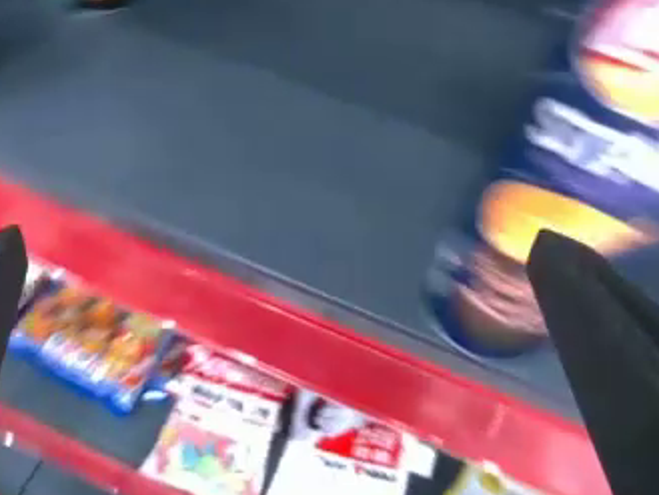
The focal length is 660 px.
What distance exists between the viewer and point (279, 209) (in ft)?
1.108

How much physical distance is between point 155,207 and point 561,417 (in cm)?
20.7

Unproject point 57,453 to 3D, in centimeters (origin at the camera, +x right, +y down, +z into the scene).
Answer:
(-28.5, 21.8, 65.5)

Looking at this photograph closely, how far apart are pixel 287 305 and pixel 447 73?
20.8 centimetres

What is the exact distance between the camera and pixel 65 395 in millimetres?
664

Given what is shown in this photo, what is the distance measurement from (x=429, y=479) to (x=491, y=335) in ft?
1.490

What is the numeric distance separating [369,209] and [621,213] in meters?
0.146

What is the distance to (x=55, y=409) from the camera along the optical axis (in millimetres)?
655

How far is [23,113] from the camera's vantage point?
0.346 m

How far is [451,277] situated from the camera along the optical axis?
29.2cm

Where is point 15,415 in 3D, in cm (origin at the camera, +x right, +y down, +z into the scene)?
(-33.0, 17.8, 65.1)

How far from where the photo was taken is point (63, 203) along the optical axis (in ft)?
1.030

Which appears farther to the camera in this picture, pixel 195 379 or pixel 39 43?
pixel 195 379

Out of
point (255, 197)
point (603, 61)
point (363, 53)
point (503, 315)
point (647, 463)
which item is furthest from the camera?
point (363, 53)

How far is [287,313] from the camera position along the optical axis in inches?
12.04

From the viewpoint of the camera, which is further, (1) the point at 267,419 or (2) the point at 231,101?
(1) the point at 267,419

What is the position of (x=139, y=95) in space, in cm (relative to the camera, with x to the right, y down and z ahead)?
(-10.9, -8.7, 37.2)

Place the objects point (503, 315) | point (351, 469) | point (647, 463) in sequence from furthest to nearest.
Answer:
point (351, 469), point (503, 315), point (647, 463)

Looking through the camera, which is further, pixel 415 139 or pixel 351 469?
pixel 351 469

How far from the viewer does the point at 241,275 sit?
0.308m

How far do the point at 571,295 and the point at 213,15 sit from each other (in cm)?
36.6

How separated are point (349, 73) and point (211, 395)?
0.384 m

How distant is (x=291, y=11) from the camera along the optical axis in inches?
17.61
